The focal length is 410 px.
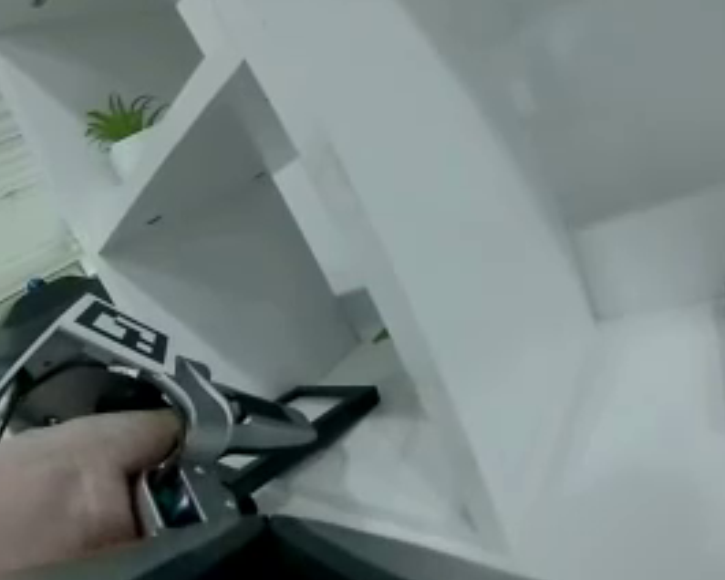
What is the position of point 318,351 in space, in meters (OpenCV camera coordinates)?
(-0.048, 0.069, 0.459)

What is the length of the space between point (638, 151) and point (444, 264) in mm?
250

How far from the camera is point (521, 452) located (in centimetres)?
19.4

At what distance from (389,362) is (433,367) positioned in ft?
0.856

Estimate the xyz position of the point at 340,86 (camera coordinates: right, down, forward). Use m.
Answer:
(-0.006, -0.076, 0.147)

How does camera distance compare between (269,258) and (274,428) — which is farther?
(269,258)

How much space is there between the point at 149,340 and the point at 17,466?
0.101m

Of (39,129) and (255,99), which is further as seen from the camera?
(39,129)

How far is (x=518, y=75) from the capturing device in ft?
1.081

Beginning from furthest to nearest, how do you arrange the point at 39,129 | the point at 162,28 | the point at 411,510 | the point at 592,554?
the point at 162,28 → the point at 39,129 → the point at 411,510 → the point at 592,554

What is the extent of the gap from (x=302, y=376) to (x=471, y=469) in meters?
0.291

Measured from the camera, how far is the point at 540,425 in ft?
0.704

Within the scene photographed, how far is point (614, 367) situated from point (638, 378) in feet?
0.076

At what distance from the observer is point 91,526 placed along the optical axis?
12.2 cm

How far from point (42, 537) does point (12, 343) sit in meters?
0.672

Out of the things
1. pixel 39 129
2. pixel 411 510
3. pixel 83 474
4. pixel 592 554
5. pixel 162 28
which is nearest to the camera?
pixel 83 474

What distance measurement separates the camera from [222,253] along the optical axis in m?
0.393

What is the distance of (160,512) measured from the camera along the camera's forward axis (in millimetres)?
144

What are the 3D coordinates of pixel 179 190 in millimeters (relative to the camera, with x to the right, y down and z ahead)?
(-126, -73, 268)

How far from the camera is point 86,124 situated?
310 millimetres

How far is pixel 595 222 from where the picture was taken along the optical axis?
0.316m

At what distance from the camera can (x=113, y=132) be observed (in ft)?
0.927

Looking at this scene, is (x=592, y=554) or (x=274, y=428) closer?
(x=592, y=554)
